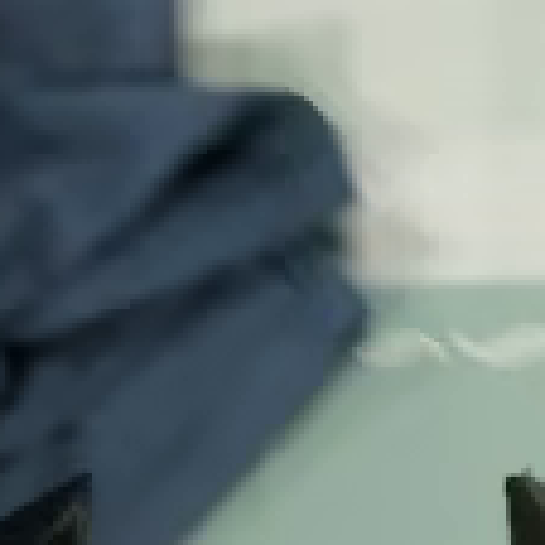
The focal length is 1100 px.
Calculate the distance from the spot at [441, 161] to the spot at [475, 523]. Use mm. Tell me briefly.
Roughly 102 mm.
What is the distance between the camera and the spot at [166, 397] in mm? Tell me briefly.
Depth: 345 mm.
What depth does the camera see the spot at [441, 161] at in mm? Tell me briefly.
It's about 308 mm away.
